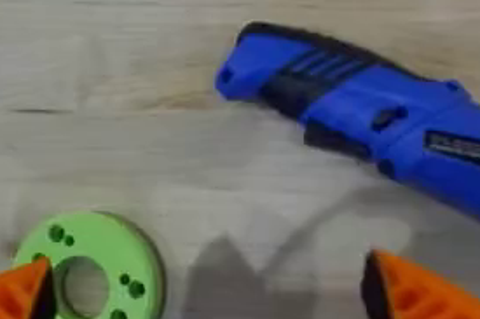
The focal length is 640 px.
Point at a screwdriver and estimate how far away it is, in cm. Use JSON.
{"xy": [421, 135], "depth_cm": 29.2}
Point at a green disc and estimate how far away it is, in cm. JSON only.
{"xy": [91, 290], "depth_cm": 37.9}
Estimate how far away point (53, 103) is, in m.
0.390
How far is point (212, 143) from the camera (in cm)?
36.6
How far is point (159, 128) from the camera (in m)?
0.373
